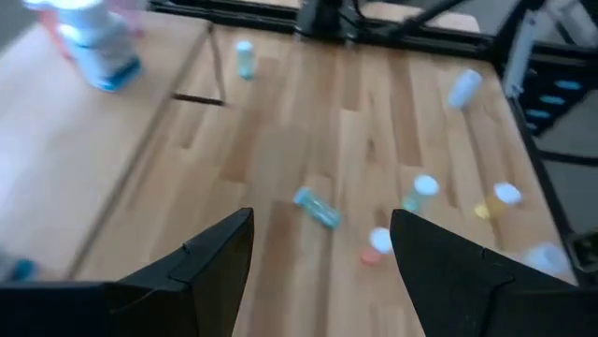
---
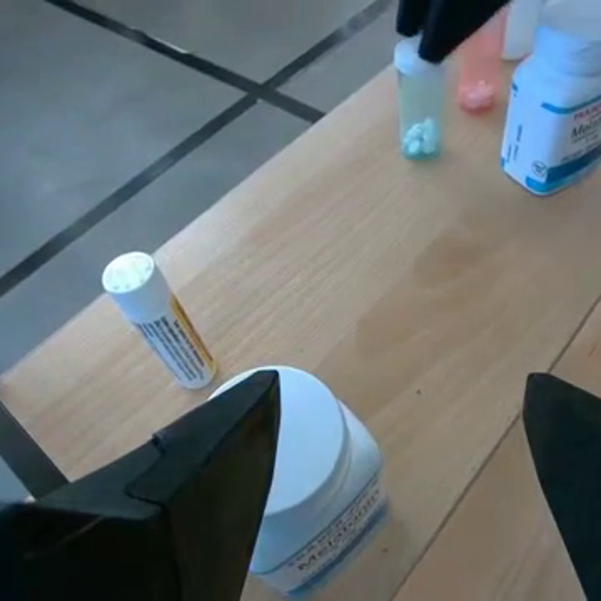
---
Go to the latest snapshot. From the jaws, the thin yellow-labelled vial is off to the left as seen in the photo.
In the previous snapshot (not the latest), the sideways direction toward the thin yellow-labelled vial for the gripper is right.
